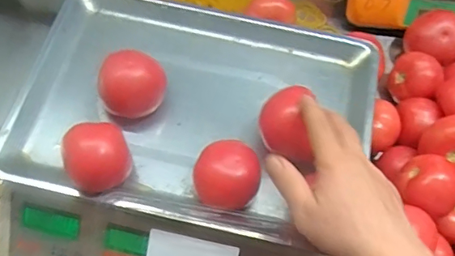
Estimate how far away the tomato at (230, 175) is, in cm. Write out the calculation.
Opposite edges: (226, 139), (226, 209)
Physical size ≈ 6.1 cm
Size in pixels = 209 - 139 = 70 px
Focal length ≈ 480 px
Distance from the camera = focal length × physical size / size in pixels = 480 × 6.1 / 70 = 41.8 cm
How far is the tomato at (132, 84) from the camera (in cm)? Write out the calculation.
Opposite edges: (131, 49), (131, 119)
Physical size ≈ 6.6 cm
Size in pixels = 119 - 49 = 70 px
Distance from the camera = focal length × physical size / size in pixels = 480 × 6.6 / 70 = 45.3 cm
